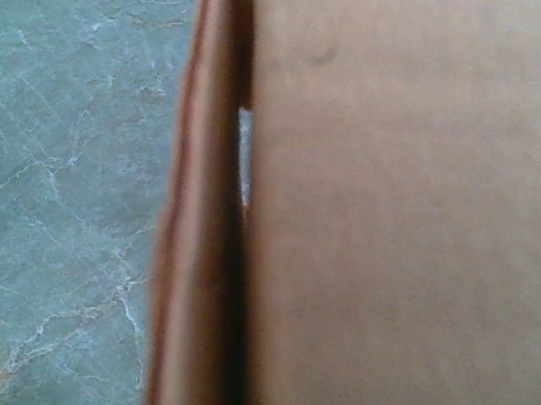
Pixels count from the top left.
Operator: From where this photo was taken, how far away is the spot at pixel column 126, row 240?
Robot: 0.225 metres.
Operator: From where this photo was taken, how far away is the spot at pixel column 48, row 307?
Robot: 0.190 metres.
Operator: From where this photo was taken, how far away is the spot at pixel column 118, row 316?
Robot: 0.212 metres.
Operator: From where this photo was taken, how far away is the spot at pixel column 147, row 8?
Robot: 0.271 metres.
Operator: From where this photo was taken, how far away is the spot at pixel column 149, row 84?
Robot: 0.259 metres.
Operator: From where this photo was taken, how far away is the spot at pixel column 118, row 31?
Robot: 0.252 metres.
